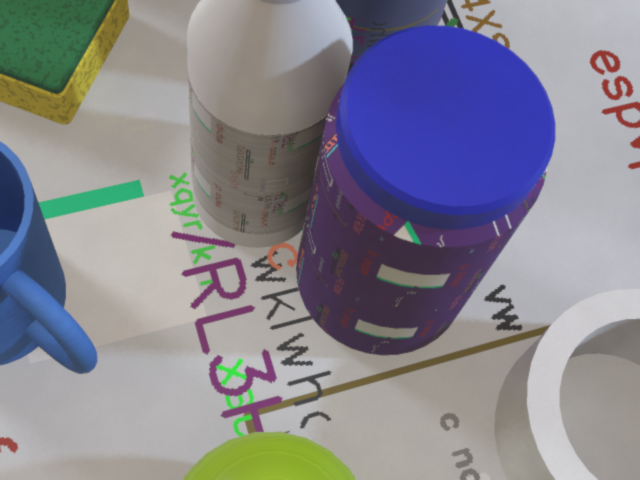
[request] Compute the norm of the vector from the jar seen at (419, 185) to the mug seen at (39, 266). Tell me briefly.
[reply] About 156 millimeters.
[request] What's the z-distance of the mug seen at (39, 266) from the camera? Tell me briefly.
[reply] Somewhere near 372 millimeters.
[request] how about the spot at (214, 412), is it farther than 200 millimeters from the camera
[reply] yep
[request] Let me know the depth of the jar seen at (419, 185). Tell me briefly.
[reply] Looks like 305 millimeters.
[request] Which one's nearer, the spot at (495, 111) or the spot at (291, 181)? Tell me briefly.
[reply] Should be the spot at (495, 111).
